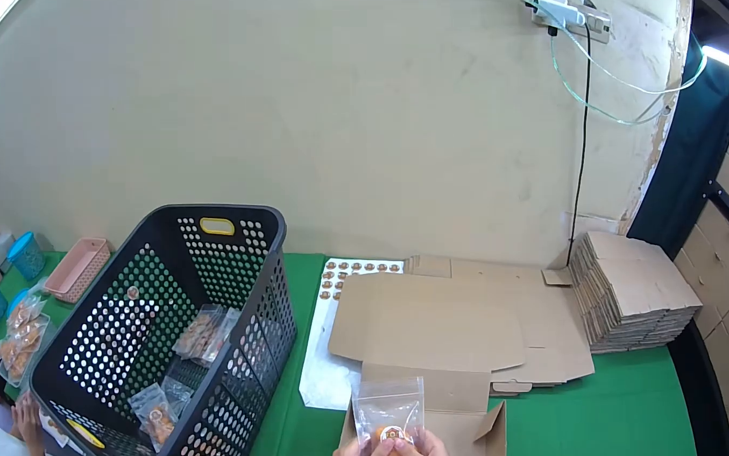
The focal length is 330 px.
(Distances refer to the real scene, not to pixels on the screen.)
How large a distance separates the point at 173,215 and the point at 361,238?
0.561 m

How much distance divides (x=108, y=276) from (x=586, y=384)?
4.013 ft

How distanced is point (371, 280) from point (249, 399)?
51.9 centimetres

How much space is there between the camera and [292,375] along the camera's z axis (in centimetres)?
72.0

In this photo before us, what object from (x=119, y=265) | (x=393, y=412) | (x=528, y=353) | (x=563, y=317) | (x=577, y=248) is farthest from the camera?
(x=577, y=248)

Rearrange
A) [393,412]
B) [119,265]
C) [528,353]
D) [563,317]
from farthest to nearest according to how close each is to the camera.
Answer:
[563,317] > [528,353] > [119,265] > [393,412]

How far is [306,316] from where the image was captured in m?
0.852

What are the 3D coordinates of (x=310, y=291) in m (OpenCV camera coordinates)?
(-0.150, 0.177, 0.903)

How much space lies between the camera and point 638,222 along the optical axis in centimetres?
82.1

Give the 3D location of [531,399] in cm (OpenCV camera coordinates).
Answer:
(41.2, 39.9, 64.4)

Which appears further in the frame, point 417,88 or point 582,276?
point 582,276

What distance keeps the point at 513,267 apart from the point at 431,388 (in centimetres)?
50.9

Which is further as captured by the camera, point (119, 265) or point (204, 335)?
point (204, 335)

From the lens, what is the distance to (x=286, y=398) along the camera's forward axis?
67.1cm

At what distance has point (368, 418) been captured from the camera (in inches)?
15.04

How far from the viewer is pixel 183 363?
2.501 ft

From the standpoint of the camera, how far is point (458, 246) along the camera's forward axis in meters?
0.982

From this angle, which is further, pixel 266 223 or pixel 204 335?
pixel 204 335

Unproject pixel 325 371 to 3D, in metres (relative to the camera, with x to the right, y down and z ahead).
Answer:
(-0.095, 0.347, 0.744)

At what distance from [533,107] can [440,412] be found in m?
0.738

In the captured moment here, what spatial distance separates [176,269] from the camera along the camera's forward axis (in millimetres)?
789

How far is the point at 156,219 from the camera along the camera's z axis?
716 millimetres

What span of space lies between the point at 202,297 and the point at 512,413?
0.895 metres
